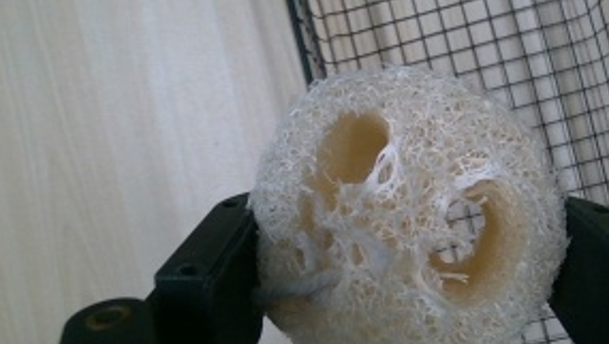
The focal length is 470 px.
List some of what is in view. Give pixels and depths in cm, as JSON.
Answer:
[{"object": "pale loofah sponge", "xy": [402, 221], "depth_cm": 7.2}]

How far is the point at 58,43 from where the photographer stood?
297 millimetres

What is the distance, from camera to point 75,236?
0.295 metres

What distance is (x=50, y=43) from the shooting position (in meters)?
0.298

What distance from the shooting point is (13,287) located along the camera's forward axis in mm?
303

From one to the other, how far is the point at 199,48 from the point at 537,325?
0.817ft

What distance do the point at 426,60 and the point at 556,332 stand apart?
0.551ft

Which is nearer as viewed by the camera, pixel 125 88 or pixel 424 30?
pixel 424 30

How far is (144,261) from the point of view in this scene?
287 mm

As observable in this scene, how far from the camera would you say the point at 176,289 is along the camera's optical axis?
2.69 inches

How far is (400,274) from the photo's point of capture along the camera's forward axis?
70 millimetres

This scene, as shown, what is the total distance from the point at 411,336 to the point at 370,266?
0.013 m

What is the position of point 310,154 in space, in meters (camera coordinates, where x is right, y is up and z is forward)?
(0.001, 0.003, 0.076)

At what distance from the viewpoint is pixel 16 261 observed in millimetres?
302

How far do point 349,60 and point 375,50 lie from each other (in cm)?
1.6

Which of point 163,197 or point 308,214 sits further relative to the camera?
point 163,197

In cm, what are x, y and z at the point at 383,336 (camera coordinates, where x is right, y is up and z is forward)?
(1.2, -2.6, 7.1)

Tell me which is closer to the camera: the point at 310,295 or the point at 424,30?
the point at 310,295
